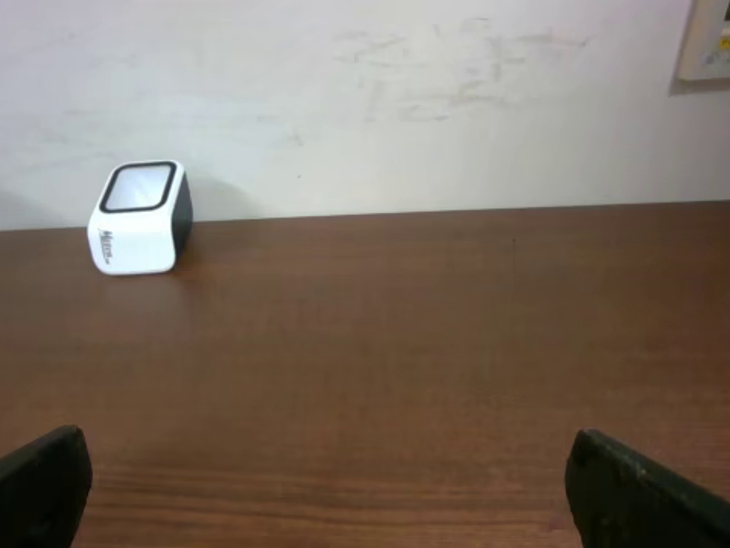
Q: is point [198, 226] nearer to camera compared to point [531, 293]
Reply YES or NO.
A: NO
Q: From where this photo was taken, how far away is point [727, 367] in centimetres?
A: 36.2 cm
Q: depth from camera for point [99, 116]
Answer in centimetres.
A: 56.7 cm
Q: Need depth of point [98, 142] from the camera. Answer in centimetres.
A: 58.3 cm
